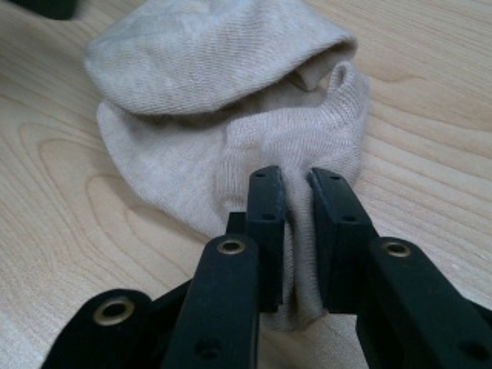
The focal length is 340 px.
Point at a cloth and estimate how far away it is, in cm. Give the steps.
Pixel: (206, 68)
Opposite edges: (117, 165), (359, 165)
Size in the image = 359 - 117 = 242 px
True size ~ 7.8 cm
Distance = focal length * true size / size in the image = 340 * 7.8 / 242 = 11.0 cm
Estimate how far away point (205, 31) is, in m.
0.103
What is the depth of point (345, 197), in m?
0.080
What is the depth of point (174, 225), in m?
0.106
